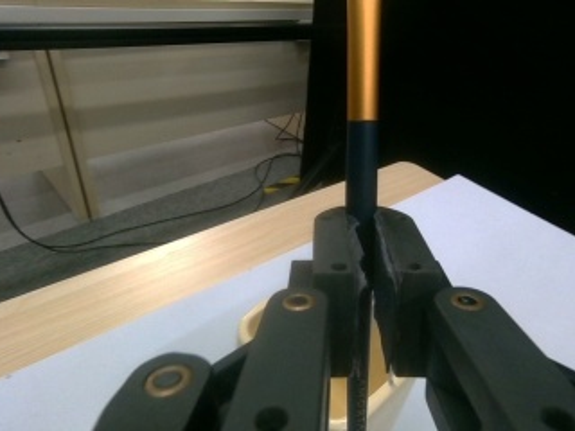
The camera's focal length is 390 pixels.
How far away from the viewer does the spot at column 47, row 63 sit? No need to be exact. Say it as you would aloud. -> One hundred thirteen centimetres
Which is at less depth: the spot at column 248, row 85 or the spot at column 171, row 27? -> The spot at column 171, row 27
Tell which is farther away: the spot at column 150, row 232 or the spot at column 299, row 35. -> The spot at column 150, row 232
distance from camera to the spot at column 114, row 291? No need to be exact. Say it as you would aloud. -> Thirty-nine centimetres
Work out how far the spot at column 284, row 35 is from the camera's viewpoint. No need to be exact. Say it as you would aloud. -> One hundred twelve centimetres
